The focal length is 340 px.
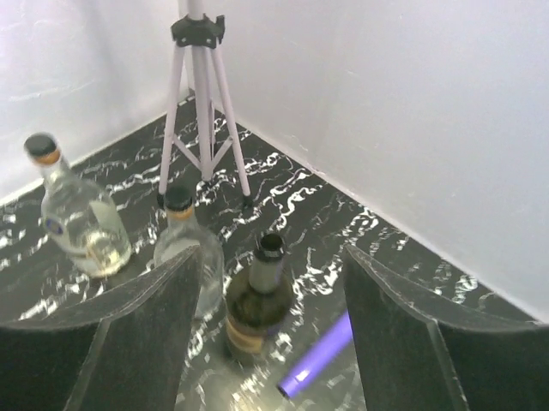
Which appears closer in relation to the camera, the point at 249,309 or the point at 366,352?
the point at 366,352

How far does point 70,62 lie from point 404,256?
0.704 meters

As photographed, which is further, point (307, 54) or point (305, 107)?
point (305, 107)

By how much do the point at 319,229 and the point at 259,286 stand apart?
343 mm

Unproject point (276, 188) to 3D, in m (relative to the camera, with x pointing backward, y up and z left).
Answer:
(-0.692, 0.041, -0.003)

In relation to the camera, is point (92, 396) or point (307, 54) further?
point (307, 54)

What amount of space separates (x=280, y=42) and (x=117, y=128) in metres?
0.413

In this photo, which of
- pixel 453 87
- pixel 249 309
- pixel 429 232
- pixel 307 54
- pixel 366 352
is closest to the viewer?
pixel 366 352

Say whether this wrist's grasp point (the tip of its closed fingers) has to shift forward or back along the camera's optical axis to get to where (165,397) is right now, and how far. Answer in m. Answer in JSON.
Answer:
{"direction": "back", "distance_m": 0.049}

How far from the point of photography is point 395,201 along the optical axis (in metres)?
0.648

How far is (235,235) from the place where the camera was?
0.615m

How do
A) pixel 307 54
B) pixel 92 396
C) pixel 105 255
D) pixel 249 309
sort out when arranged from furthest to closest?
pixel 307 54, pixel 105 255, pixel 249 309, pixel 92 396

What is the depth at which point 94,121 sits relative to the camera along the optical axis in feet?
2.303

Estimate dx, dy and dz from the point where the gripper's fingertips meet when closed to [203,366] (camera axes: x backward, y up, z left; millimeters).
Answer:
(-331, -206, 101)

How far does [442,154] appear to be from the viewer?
532 millimetres

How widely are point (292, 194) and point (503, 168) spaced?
360 millimetres

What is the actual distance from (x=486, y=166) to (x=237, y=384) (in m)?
0.484

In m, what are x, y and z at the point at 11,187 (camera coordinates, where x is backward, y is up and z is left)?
(-0.614, 0.040, 0.487)

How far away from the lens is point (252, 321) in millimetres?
341

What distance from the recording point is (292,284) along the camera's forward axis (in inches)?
22.46

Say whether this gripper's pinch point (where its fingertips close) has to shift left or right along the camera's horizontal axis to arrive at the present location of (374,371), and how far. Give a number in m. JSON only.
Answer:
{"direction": "right", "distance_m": 0.032}

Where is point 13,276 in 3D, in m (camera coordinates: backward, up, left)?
(-0.523, -0.107, 0.412)

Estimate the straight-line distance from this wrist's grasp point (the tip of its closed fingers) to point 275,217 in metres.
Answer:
0.499

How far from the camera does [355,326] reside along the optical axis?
126mm

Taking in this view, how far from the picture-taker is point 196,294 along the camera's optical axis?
5.47 inches

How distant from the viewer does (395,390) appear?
3.36 inches

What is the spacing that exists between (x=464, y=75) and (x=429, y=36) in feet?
0.233
